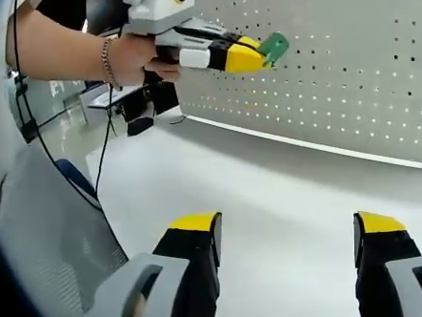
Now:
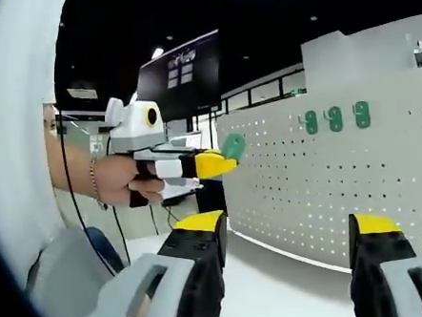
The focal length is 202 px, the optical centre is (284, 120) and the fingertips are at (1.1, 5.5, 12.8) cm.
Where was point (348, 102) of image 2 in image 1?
out of view
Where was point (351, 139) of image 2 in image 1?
out of view
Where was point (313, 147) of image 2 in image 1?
[256, 5]
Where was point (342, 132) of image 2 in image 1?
out of view
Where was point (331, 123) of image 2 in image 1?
out of view
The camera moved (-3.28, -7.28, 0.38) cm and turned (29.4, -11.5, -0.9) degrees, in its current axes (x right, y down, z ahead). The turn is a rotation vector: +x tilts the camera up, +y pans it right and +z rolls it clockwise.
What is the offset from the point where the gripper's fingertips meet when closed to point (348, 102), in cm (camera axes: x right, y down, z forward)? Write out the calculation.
In image 1: out of view, so can't triangulate
Depth by eye ≈ 33.3 cm
Right of the camera ≈ 11.0 cm
Down from the camera ≈ -3.0 cm
From the fingertips = (right, down, depth) − fingertips = (11.0, -3.0, 33.3) − (1.1, 5.5, 12.8) = (9.9, -8.5, 20.5) cm
If I closed now, would that point be between the fingertips? no
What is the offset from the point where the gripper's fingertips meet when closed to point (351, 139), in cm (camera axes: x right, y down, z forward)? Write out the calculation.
In image 1: out of view, so can't triangulate
Depth by eye ≈ 32.9 cm
Right of the camera ≈ 11.4 cm
Down from the camera ≈ 3.3 cm
From the fingertips = (right, down, depth) − fingertips = (11.4, 3.3, 32.9) − (1.1, 5.5, 12.8) = (10.3, -2.2, 20.1) cm
If I closed now, would that point be between the fingertips? no
